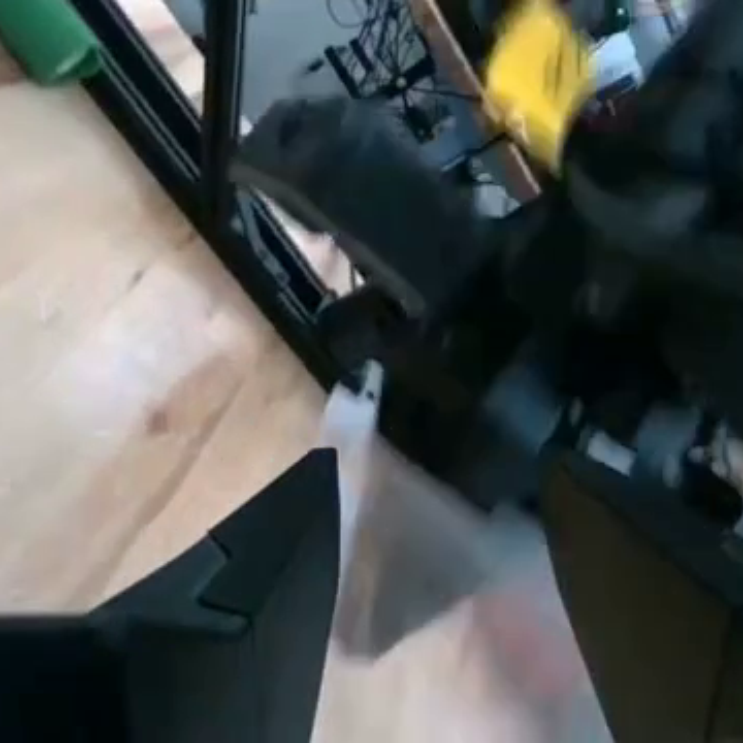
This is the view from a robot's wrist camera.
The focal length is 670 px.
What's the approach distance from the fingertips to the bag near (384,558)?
0.045 meters

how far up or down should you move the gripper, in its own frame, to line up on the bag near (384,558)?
0.047 meters down

